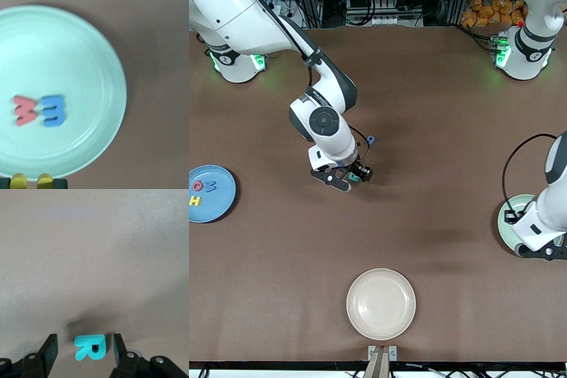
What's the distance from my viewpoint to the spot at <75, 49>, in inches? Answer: 12.4 inches.
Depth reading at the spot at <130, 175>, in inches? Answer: 15.6 inches.
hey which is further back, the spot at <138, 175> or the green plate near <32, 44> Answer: The spot at <138, 175>.
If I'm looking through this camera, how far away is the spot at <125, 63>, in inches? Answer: 13.3 inches.
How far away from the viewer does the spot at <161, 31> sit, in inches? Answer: 13.1 inches.
